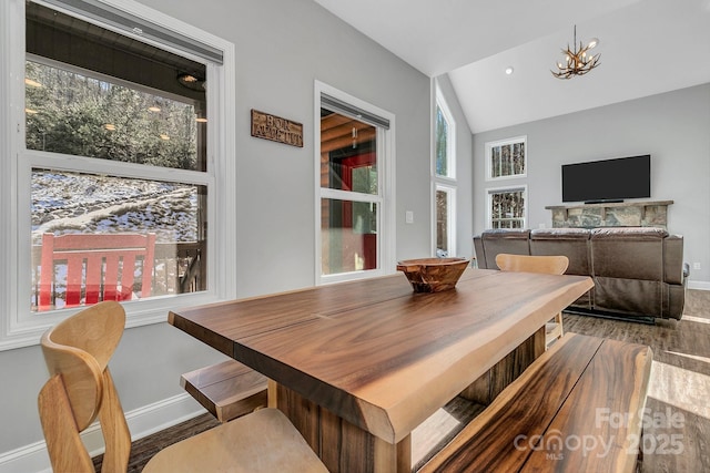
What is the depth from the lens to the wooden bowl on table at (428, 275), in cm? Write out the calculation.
Opposite edges: (396, 267), (468, 265)
Actual span across the view ≈ 27.0 cm
Span in the image = √((468 - 396)² + (267 - 265)²) = 72 px
Focal length ≈ 340 px
Distance = focal length · actual span / span in the image = 340 · 27.0 / 72 = 127.5 cm
